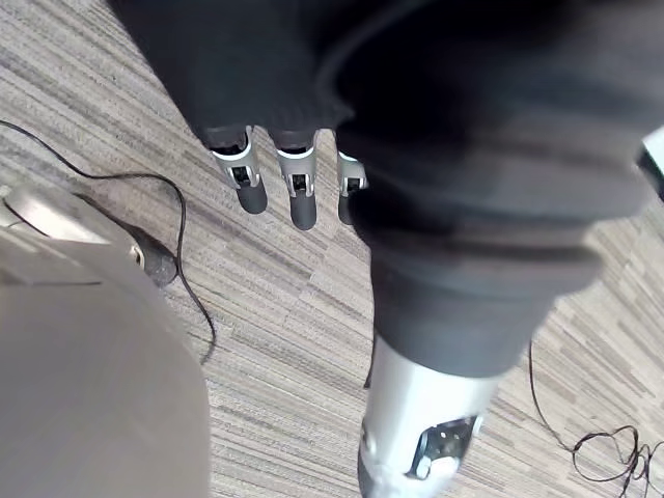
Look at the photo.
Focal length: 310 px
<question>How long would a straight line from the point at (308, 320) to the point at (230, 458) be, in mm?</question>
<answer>About 289mm, straight-line.</answer>
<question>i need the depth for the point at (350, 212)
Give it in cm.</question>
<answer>I'd say 7.9cm.</answer>
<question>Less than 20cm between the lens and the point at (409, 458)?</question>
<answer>Yes</answer>
